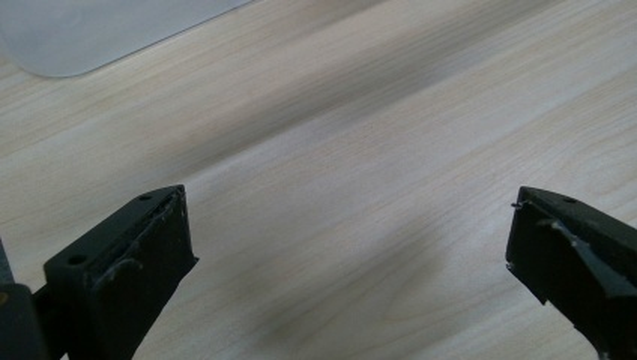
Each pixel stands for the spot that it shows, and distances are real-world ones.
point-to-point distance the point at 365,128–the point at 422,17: 6 centimeters
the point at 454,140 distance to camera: 13 centimeters
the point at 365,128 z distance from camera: 13 centimeters
